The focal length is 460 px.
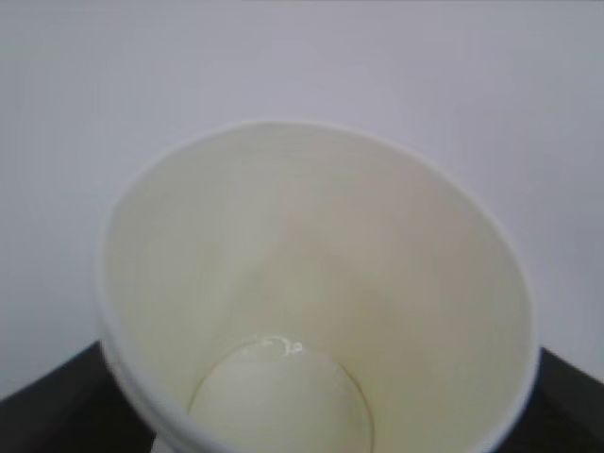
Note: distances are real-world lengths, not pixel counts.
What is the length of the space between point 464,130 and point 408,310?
0.605 feet

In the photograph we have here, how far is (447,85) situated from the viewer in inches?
11.87

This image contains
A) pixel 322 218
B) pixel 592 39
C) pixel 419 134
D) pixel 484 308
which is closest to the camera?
pixel 484 308

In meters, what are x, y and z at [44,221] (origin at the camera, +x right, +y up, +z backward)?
(-0.099, -0.004, -0.181)

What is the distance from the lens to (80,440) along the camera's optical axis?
69 millimetres

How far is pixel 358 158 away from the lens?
9.8cm

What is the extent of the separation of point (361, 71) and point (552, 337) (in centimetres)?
20.0

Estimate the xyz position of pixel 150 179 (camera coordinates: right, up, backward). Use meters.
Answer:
(-0.028, 0.006, -0.086)

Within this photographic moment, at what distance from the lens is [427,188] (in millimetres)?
92

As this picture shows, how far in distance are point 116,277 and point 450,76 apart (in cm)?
28.4

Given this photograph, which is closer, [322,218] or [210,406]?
[322,218]

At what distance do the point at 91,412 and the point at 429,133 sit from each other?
8.82 inches

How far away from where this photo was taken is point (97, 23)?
12.38 inches

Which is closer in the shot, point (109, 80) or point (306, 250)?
point (306, 250)

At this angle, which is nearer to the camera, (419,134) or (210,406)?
(210,406)

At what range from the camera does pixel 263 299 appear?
131 millimetres

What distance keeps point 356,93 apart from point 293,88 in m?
0.038

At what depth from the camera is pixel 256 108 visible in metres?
0.257

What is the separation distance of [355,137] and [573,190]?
18.4cm

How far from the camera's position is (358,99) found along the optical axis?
0.276 metres

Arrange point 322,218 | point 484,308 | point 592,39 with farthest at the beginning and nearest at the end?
point 592,39, point 322,218, point 484,308

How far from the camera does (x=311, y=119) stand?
0.255 m

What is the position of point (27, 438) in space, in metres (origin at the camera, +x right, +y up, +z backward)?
(-0.037, -0.030, -0.063)
